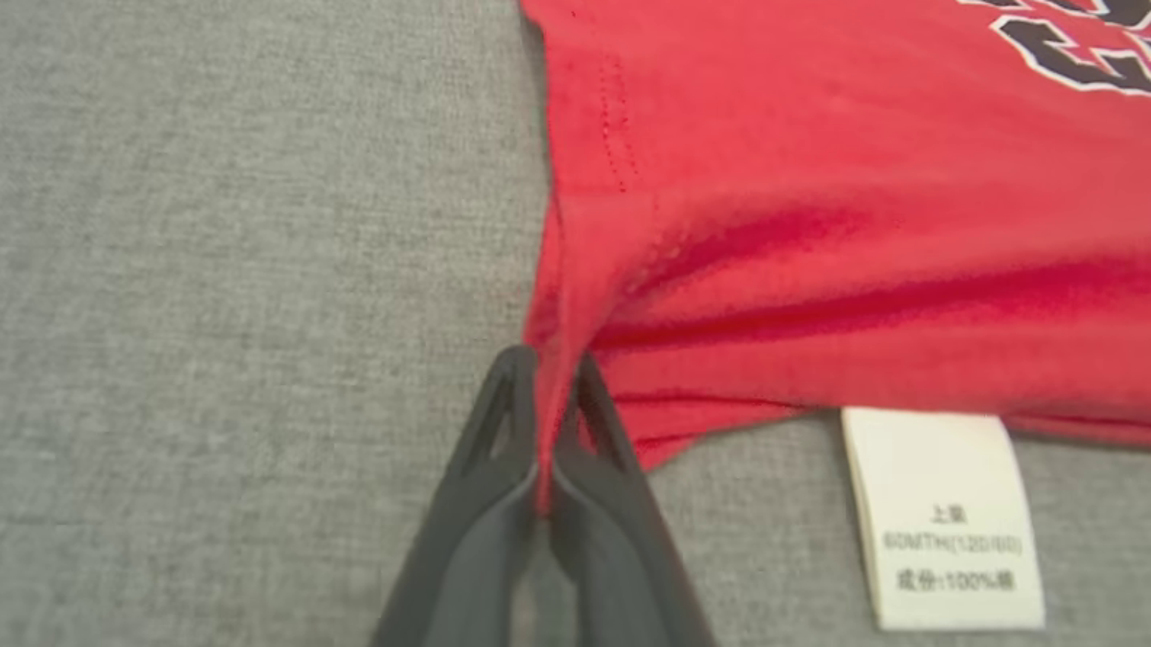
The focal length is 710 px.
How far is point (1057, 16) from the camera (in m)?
0.219
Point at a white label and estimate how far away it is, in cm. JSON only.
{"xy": [949, 548], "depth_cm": 10.1}
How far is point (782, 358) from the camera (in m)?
0.114
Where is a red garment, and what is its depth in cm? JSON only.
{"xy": [994, 163], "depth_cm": 15.3}
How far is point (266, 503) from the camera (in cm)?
9.3
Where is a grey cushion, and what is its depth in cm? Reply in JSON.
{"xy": [71, 130], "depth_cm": 12.8}
